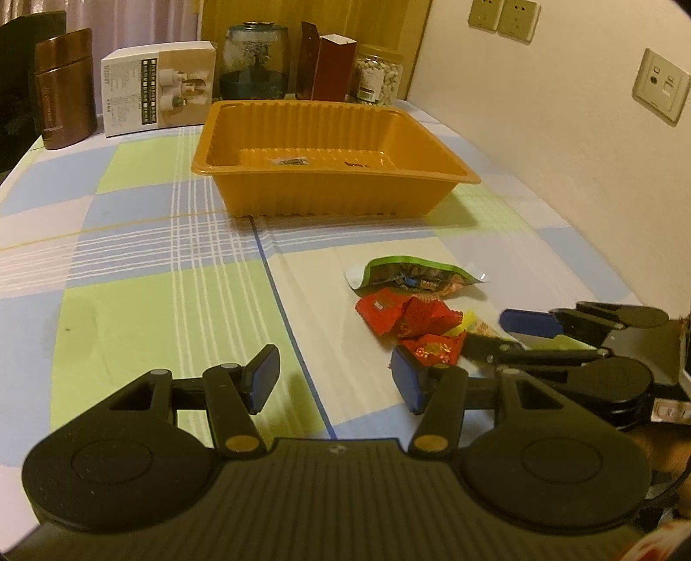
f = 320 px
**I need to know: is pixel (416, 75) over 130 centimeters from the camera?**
No

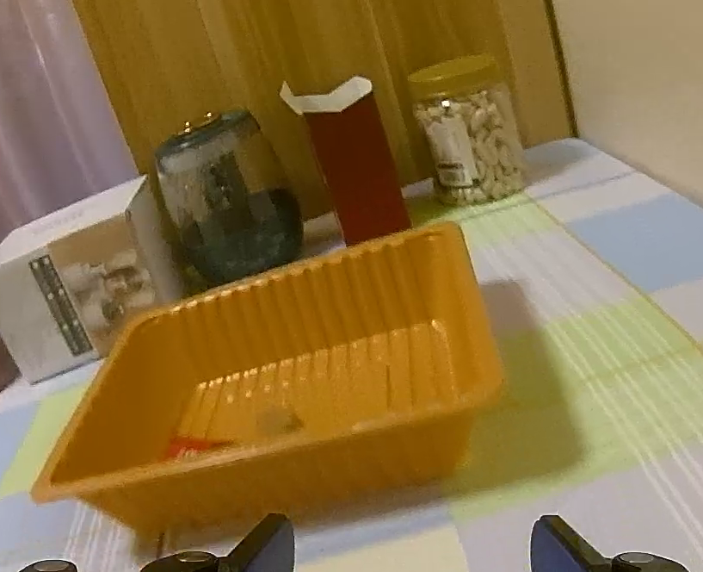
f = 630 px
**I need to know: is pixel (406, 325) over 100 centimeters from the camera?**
No

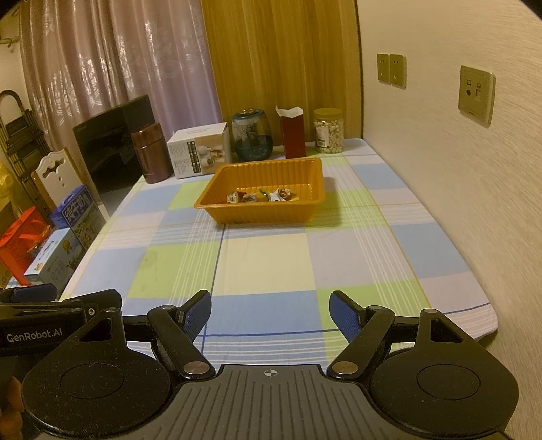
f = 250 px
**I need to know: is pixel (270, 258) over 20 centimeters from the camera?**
Yes

